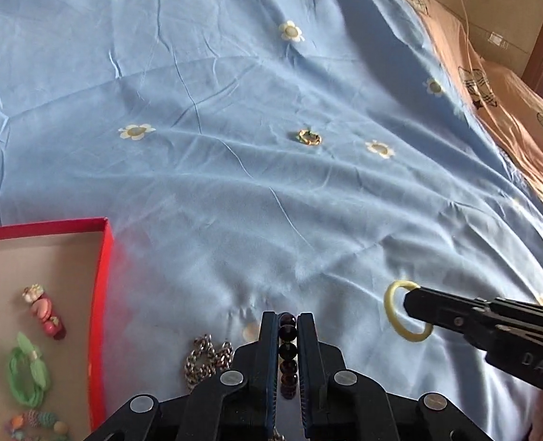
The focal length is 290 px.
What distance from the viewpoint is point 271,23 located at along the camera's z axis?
1.444ft

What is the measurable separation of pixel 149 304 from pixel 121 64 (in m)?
0.36

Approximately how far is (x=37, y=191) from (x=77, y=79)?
196mm

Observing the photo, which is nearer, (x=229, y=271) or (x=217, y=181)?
(x=229, y=271)

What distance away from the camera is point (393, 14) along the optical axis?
51.4cm

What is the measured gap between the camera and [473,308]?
0.412 feet

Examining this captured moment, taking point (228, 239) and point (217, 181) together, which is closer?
point (228, 239)

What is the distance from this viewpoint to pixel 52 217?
226mm

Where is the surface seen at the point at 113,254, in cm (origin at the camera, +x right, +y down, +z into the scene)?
(-13.5, 2.6, 22.2)

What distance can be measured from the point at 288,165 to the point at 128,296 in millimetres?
207

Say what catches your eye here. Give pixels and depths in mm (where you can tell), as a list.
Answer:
- dark bead bracelet (286, 352)
- silver chain (204, 359)
- red tray (102, 295): 186 mm
- brown blanket (513, 100): 761 mm
- small gold-green ring (309, 136)

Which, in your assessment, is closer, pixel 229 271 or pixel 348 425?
pixel 348 425

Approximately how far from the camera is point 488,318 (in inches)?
4.30

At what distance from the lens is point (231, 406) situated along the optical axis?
2.67 inches

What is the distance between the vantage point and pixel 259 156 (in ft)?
1.04

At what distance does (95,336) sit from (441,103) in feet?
2.17

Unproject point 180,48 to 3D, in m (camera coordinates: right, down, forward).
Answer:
(-0.145, -0.273, 0.387)

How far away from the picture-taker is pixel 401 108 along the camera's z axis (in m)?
0.52
